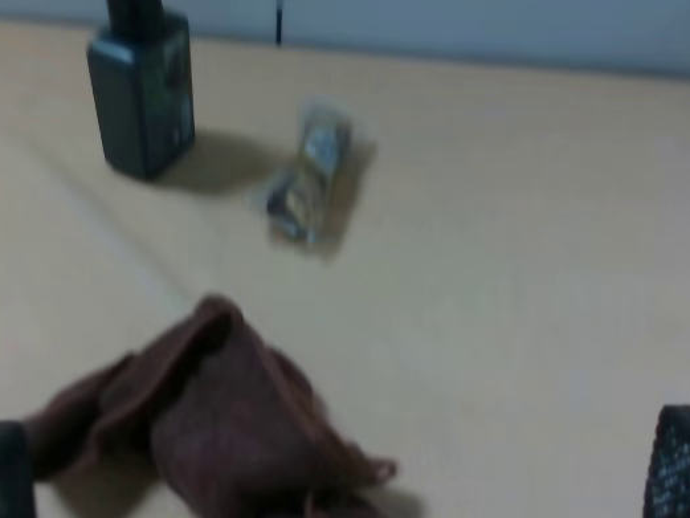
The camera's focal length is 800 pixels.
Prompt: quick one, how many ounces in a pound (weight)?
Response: 16 ounces

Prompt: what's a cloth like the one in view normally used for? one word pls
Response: Wiping

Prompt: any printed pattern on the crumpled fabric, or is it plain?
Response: It looks plain, with just folds and creases.

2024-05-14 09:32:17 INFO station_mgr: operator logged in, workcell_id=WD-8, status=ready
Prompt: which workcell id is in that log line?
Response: WD-8

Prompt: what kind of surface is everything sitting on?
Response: a flat, pale beige surface

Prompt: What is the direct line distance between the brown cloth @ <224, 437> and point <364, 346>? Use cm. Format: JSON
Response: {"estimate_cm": 13.4}

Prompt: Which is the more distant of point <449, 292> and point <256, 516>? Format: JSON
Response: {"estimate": "point <449, 292>"}

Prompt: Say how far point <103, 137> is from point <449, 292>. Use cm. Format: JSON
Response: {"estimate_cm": 24.8}

